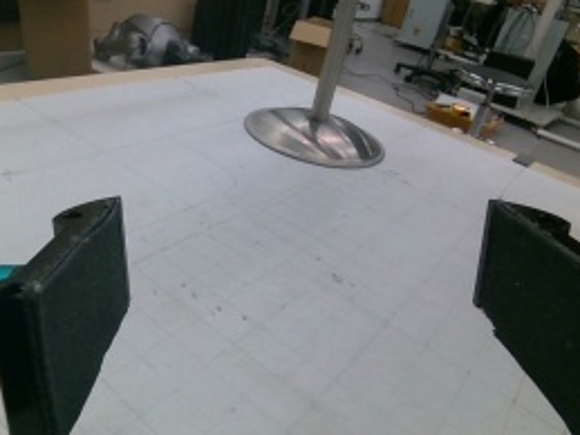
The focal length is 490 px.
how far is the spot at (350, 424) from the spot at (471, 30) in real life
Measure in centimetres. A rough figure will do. Roughly 464 centimetres
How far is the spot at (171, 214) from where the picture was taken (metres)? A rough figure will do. Roughly 0.33 metres
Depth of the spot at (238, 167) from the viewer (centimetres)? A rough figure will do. Roughly 41 centimetres
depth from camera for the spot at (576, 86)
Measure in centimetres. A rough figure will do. Roughly 391 centimetres
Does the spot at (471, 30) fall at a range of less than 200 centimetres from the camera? No
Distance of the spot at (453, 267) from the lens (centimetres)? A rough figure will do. Roughly 35 centimetres
